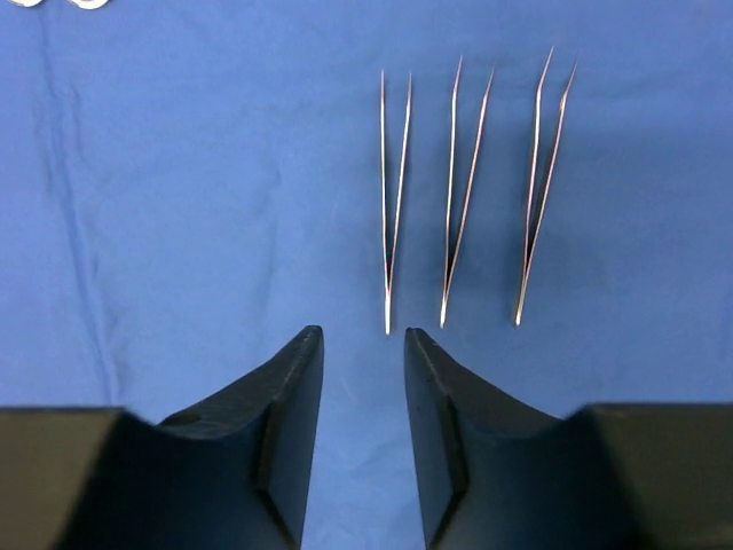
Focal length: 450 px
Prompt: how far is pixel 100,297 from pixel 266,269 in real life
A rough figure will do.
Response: 9 centimetres or so.

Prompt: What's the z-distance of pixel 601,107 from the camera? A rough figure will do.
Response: Maybe 19 centimetres.

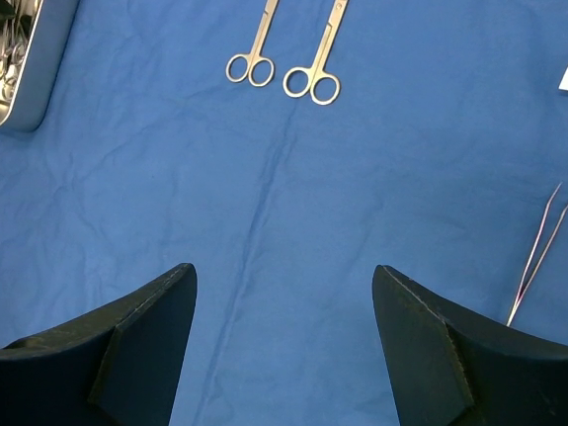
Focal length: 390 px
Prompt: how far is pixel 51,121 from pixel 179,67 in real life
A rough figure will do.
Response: 18 centimetres or so.

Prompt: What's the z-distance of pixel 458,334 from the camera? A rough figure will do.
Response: Maybe 8 centimetres.

